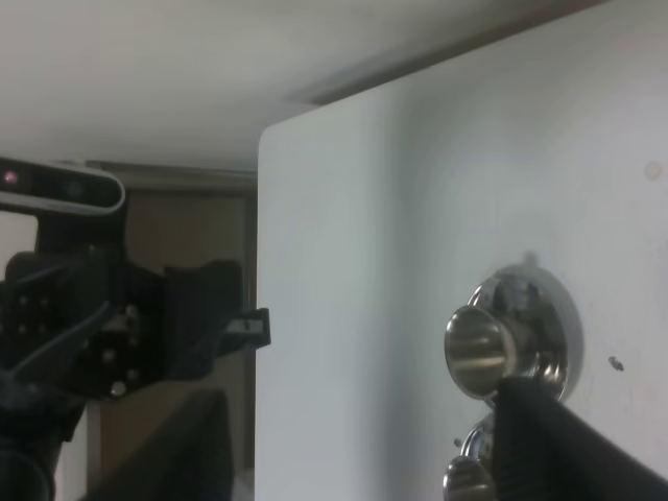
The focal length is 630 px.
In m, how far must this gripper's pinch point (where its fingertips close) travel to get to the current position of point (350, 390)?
0.502

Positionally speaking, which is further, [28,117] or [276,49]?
[28,117]

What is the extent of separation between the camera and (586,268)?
370 mm

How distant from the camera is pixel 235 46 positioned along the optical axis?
53.1 centimetres

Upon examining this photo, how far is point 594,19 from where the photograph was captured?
1.205 feet

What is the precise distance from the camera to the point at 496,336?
0.394 m

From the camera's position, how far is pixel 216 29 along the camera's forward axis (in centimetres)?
49.3

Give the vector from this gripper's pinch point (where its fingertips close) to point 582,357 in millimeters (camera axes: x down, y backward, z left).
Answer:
(31, -251, -140)

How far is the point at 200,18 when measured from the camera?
467 mm

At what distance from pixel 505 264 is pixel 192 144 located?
2.353ft

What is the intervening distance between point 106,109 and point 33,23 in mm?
300

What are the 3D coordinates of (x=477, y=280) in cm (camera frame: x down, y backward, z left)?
(2.0, -45.1, -9.9)

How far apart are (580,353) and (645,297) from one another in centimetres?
5.4

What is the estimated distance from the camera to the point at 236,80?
2.101 feet

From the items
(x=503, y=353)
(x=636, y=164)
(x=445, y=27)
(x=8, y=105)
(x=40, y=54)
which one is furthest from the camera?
(x=8, y=105)

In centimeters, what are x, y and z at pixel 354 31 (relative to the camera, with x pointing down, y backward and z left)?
(-17.1, -49.7, -1.3)

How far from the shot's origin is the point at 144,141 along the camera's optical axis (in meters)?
1.010

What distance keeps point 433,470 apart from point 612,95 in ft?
0.996

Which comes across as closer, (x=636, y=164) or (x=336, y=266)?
(x=636, y=164)

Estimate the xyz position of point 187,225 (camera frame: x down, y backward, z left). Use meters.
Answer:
(-0.052, -1.286, 0.302)

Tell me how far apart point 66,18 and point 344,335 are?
1.179ft

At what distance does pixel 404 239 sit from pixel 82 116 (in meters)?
0.501

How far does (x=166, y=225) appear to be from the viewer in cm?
126.4

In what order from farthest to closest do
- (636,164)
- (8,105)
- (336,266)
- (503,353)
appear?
(8,105), (336,266), (503,353), (636,164)

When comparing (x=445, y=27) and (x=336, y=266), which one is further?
(x=336, y=266)

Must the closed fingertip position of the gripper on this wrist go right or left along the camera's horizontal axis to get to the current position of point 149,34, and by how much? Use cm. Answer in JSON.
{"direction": "left", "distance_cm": 14.9}

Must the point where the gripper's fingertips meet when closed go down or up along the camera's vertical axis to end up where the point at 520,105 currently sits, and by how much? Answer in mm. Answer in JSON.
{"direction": "up", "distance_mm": 125}
